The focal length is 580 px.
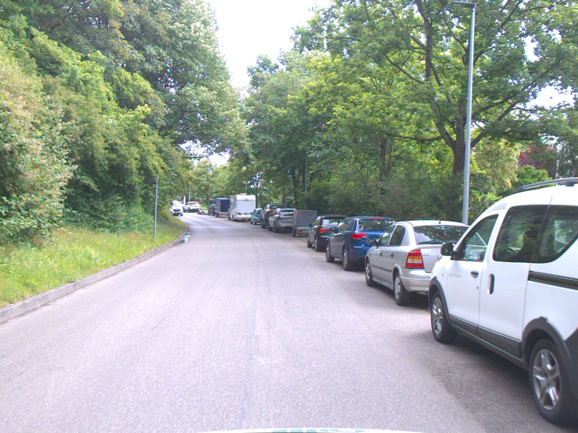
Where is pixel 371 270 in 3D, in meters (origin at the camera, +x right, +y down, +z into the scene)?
(1.79, 1.11, 12.67)

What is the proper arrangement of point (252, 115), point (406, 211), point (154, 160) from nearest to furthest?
point (406, 211) < point (154, 160) < point (252, 115)

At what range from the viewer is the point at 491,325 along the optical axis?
5.78m

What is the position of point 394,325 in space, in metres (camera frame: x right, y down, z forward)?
(1.49, 1.47, 8.24)

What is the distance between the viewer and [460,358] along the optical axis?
6.43 metres

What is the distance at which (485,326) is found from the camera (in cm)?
583

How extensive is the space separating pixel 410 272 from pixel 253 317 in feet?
8.91

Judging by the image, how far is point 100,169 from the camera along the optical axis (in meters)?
19.5

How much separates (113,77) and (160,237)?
7.04 meters

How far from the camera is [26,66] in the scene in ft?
55.4

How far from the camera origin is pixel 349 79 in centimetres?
1877

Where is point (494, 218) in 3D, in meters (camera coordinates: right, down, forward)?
(2.18, 0.02, 6.22)

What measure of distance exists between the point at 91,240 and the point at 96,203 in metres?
4.47

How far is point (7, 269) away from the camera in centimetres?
1009

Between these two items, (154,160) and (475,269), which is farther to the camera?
(154,160)

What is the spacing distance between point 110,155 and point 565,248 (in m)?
17.2

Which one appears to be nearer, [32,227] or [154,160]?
[32,227]

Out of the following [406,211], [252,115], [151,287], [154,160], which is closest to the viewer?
[151,287]

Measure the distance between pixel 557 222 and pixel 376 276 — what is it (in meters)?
7.57

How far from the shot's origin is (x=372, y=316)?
8.97m

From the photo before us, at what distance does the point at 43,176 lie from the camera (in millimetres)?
13427

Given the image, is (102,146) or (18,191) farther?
(102,146)

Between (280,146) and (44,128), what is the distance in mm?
30111
